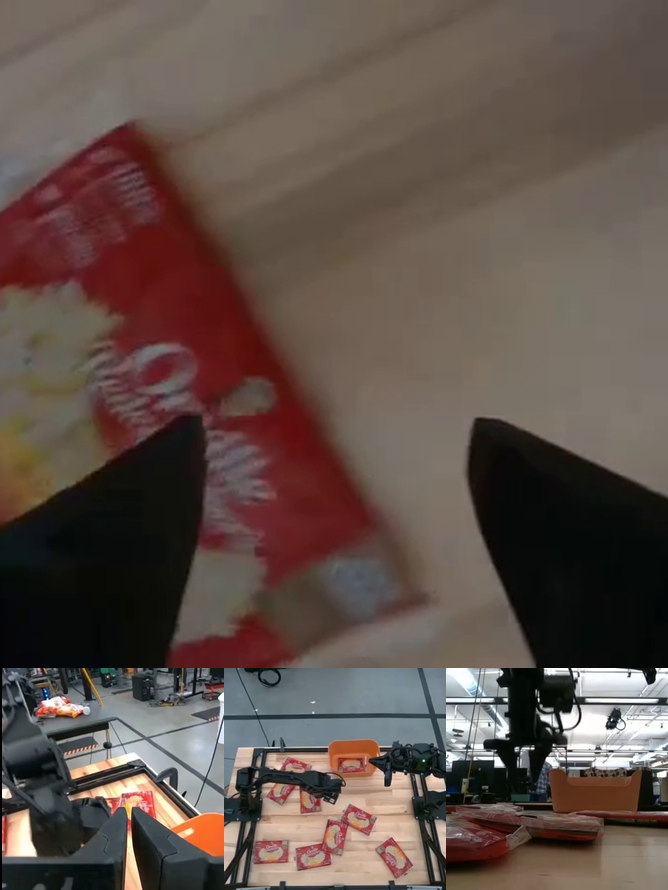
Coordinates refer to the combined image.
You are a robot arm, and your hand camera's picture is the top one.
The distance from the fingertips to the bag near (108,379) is 3.5 in.
